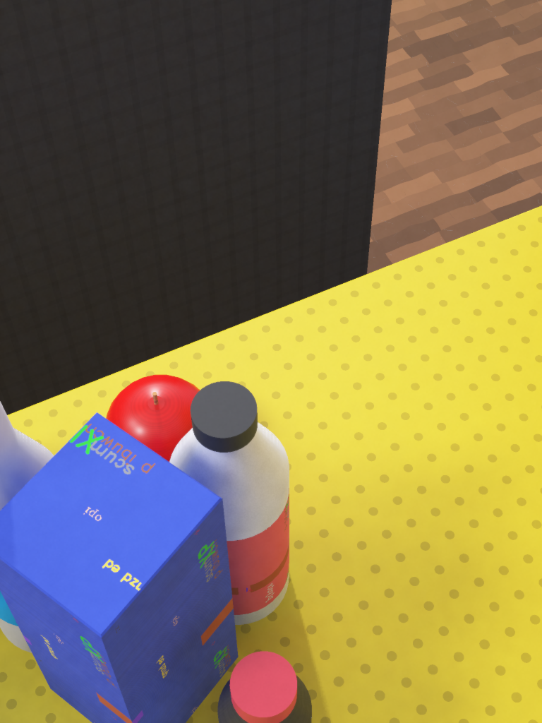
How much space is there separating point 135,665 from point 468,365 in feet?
1.103

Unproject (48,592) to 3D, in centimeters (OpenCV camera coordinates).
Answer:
(-8.9, 9.2, 46.6)

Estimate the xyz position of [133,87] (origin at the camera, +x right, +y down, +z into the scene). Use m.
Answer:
(-0.112, -0.224, 0.954)

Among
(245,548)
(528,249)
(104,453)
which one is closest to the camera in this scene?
(104,453)

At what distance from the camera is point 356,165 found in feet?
3.816

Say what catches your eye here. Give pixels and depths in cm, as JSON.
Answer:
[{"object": "bottle", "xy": [245, 492], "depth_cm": 54.4}]

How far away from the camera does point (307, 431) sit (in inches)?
28.68

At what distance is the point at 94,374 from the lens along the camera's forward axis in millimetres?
1238

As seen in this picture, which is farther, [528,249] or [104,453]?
[528,249]

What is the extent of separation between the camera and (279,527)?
585mm

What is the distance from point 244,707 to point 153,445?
0.624 ft

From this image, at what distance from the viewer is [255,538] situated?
57.1 centimetres

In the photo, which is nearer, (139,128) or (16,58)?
(16,58)

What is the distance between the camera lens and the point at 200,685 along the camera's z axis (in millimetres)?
612

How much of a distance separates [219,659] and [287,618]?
0.057 metres

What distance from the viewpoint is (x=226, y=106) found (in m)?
1.018

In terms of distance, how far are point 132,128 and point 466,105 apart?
125.8 cm

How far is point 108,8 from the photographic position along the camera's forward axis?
882 mm
